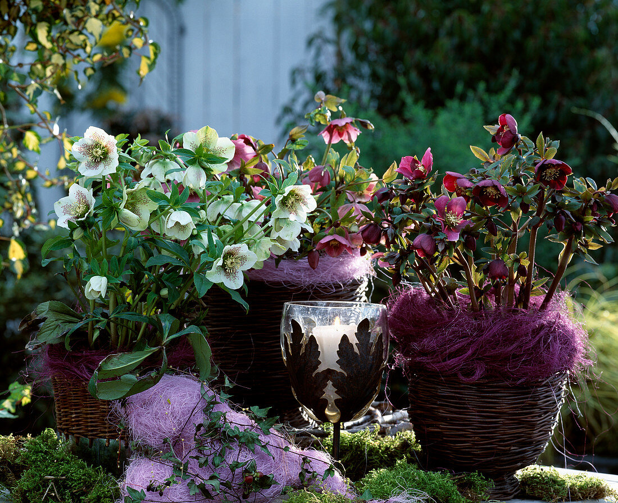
What's the depth of the purple sisal fiber wrap seen at <487, 340> in this frame? Roughly 1113mm.
Give me the range from the camera to the white pillar candle. 1099mm from the camera.
The dark wicker basket seen at <262, 341> and the glass candle holder: which of them is farther from the lens? The dark wicker basket lies farther out.
I want to know how far the potted plant seen at <300, 252> is from the camera. Looks like 1278mm.
